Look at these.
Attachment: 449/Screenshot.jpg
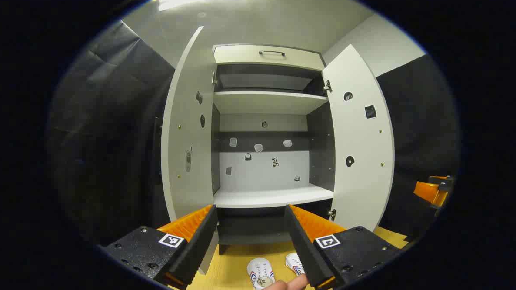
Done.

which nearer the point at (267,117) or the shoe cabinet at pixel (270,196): the shoe cabinet at pixel (270,196)
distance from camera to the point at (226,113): 70.4 centimetres
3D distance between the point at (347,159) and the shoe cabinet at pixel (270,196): 34.2 centimetres
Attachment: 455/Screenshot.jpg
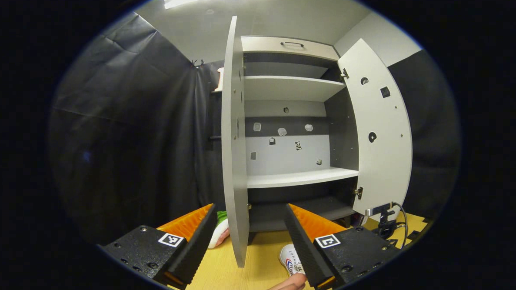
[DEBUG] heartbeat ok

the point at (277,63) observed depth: 58.4 centimetres
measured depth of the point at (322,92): 60.5 centimetres
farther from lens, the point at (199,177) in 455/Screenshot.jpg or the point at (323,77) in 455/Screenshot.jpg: the point at (199,177) in 455/Screenshot.jpg
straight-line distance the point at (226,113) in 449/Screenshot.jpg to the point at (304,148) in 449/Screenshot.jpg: 47.0 centimetres
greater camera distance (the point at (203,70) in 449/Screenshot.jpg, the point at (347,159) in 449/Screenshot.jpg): the point at (347,159) in 449/Screenshot.jpg
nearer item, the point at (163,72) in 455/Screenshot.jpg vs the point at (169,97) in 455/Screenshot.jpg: the point at (163,72) in 455/Screenshot.jpg
